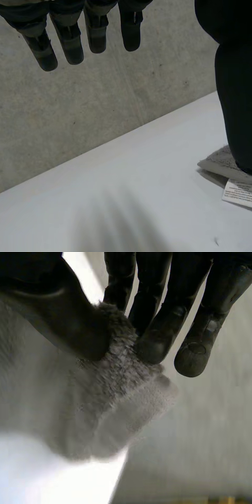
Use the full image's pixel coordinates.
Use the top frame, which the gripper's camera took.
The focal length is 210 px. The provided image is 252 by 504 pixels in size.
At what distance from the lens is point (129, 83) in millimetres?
687

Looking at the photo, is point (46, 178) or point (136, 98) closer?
point (46, 178)

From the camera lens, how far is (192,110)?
660mm

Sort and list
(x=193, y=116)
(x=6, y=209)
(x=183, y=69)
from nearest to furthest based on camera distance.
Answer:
(x=6, y=209) < (x=193, y=116) < (x=183, y=69)

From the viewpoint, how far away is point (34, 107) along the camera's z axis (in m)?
0.610

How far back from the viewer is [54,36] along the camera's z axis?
60.3cm

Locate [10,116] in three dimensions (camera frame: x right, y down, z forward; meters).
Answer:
(-0.323, -0.027, 0.593)

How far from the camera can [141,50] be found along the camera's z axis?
0.686 meters

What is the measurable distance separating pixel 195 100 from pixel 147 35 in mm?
290

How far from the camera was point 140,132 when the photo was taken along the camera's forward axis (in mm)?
647

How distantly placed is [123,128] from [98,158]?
0.163 meters

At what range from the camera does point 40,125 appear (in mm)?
620

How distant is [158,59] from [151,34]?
85 millimetres

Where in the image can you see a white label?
(242, 192)

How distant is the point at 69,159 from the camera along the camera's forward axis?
655 mm

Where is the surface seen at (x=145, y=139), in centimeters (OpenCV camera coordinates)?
(5.4, 3.9, 57.9)

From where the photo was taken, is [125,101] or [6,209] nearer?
[6,209]

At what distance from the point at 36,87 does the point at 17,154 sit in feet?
0.656
